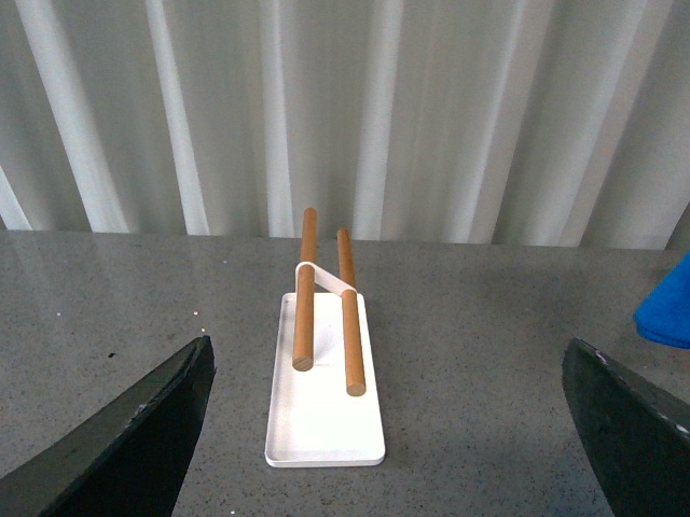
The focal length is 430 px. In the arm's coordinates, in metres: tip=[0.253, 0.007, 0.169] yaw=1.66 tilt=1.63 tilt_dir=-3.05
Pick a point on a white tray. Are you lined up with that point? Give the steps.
White tray: pixel (321, 425)
Going straight down, the gripper lands: below the picture
Error right in the picture ~ -0.023 m
Error up in the picture ~ 0.213 m
Picture right, in the arm's axes = (cos(yaw), sin(yaw)) = (cos(1.66), sin(1.66)) = (-0.089, 0.996)
Picture up, in the arm's axes = (-sin(yaw), cos(yaw)) = (-0.996, -0.089)
Move = error right * picture right + error up * picture up = -0.023 * (-0.089, 0.996) + 0.213 * (-0.996, -0.089) = (-0.210, -0.042) m
Goal = tip + move = (0.253, 0.007) + (-0.210, -0.042) = (0.043, -0.035) m
Distance to move = sqrt((-0.210)**2 + (-0.042)**2) = 0.214 m
Lined up (within 0.02 m)? 0.214 >= 0.02, so no
